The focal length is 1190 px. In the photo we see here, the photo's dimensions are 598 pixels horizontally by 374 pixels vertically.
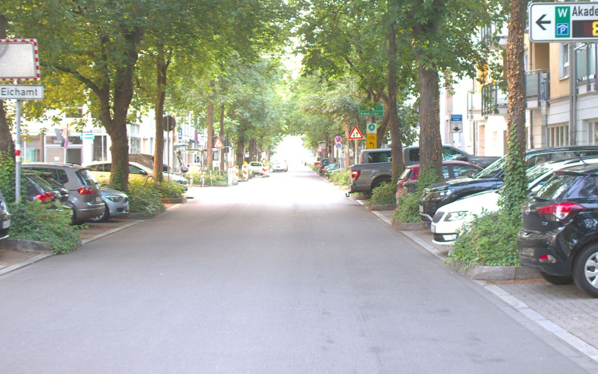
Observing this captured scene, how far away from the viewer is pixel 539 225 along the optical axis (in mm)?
13840

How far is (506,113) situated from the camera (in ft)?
161

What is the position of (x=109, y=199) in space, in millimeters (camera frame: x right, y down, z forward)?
(-4702, 304, 29403)

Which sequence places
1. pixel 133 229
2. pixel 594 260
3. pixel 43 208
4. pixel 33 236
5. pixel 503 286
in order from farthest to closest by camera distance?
pixel 133 229, pixel 43 208, pixel 33 236, pixel 503 286, pixel 594 260

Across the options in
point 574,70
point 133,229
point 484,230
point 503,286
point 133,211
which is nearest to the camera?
point 503,286

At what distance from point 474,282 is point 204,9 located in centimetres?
1598

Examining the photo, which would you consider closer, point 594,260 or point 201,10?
point 594,260

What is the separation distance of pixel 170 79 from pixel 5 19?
23.3m

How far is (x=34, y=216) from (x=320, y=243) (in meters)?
5.39

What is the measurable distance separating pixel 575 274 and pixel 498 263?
2.52m

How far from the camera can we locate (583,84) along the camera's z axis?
38.4 m

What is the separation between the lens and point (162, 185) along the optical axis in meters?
38.0

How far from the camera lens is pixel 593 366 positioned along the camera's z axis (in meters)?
9.28

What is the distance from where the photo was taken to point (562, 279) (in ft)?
47.4

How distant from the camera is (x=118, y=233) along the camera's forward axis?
26.6 metres

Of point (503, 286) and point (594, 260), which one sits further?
point (503, 286)

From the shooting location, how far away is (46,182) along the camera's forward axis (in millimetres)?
23784

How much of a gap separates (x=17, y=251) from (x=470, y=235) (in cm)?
765

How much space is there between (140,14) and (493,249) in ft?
51.3

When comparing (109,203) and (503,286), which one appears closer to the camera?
(503,286)

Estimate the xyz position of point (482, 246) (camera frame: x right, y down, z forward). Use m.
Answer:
(2.46, 0.79, 15.89)

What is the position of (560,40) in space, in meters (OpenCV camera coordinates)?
(3.35, -1.86, 15.22)

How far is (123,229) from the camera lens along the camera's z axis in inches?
1098
